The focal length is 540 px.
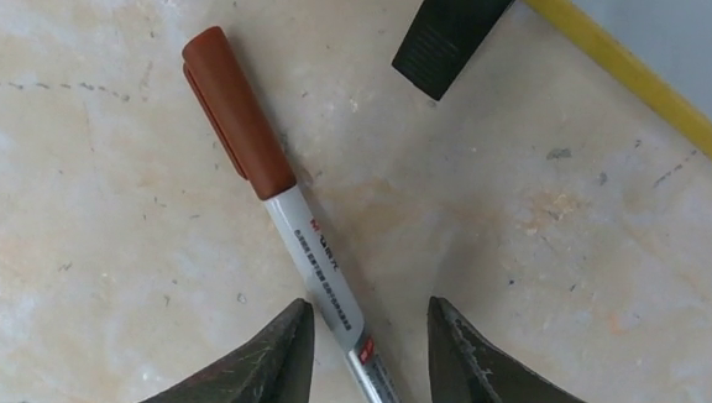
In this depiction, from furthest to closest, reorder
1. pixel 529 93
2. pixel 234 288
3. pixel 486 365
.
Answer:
pixel 234 288, pixel 529 93, pixel 486 365

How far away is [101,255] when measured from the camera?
15.8 centimetres

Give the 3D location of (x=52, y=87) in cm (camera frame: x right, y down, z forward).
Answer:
(-8.0, -3.0, 14.8)

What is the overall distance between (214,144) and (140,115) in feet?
0.069

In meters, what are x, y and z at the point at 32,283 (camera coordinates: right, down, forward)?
(-0.097, 0.025, 0.163)

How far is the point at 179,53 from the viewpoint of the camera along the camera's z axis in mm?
141

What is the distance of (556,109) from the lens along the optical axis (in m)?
0.132

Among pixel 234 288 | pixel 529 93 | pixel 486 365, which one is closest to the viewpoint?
pixel 486 365

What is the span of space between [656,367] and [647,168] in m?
0.058

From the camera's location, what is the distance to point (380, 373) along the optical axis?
0.152 meters

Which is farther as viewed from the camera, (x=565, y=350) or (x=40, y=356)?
(x=40, y=356)

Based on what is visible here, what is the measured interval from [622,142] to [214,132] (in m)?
0.105

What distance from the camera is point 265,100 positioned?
0.463ft

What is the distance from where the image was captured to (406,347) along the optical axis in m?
0.153

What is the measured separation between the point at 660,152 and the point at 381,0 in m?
0.079

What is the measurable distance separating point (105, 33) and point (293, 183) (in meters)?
0.061

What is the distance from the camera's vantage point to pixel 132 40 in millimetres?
142

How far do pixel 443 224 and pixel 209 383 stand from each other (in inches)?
3.04

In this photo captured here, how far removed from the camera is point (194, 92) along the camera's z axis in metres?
0.139

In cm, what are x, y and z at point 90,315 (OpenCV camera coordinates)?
(-8.0, 3.5, 16.3)

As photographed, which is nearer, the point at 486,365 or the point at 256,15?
the point at 486,365

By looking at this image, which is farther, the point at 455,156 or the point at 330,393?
the point at 330,393

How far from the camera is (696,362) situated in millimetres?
143
